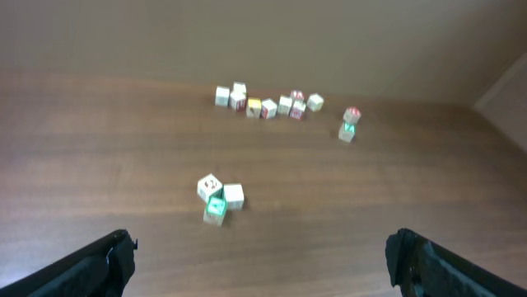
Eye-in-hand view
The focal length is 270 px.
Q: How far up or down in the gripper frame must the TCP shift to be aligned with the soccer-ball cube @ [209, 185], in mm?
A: 174 down
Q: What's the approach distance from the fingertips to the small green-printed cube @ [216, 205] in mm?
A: 262
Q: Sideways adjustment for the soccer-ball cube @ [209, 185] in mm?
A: 89 left
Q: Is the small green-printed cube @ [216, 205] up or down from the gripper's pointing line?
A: down
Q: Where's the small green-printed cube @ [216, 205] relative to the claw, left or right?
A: left
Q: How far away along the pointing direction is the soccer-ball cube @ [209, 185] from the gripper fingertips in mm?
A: 297
